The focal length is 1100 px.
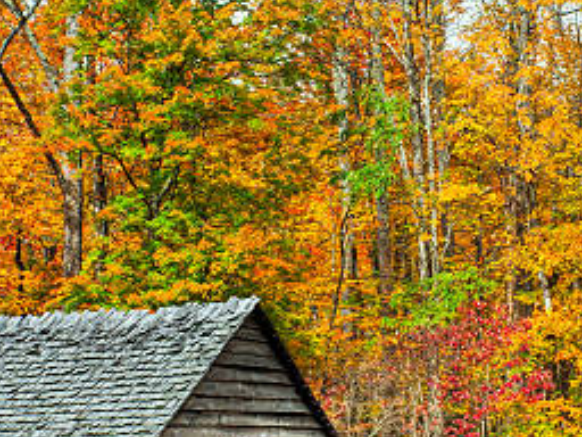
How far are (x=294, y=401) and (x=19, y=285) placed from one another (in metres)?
12.8

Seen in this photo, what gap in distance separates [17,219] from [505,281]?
14.3m

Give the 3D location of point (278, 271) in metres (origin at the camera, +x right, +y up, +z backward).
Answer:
(-0.28, -1.24, -25.17)

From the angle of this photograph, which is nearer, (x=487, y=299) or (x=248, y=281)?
(x=248, y=281)

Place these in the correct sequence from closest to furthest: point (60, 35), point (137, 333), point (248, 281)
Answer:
point (137, 333) < point (248, 281) < point (60, 35)

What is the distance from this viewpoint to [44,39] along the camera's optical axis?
31824mm

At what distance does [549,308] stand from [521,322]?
146 centimetres

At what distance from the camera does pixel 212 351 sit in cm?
1636

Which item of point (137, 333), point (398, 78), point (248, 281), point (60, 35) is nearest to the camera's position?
point (137, 333)

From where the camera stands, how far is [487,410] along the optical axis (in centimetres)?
2559

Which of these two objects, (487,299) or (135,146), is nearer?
(135,146)

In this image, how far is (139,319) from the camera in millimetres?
17758

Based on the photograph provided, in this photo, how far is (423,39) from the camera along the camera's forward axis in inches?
1197

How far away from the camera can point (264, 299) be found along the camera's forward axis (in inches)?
964

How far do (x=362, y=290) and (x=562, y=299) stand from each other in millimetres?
6199

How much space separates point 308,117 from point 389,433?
27.4ft

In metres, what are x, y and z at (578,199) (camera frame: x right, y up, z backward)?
(8.92, 0.60, -33.69)

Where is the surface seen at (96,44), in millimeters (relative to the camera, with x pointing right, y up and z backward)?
(-4252, 3795, -24690)

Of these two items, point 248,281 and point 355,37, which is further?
point 355,37

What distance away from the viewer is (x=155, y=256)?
905 inches

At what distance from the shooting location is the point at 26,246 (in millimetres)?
34865

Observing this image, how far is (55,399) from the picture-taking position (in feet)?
53.6

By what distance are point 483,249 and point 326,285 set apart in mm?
6800
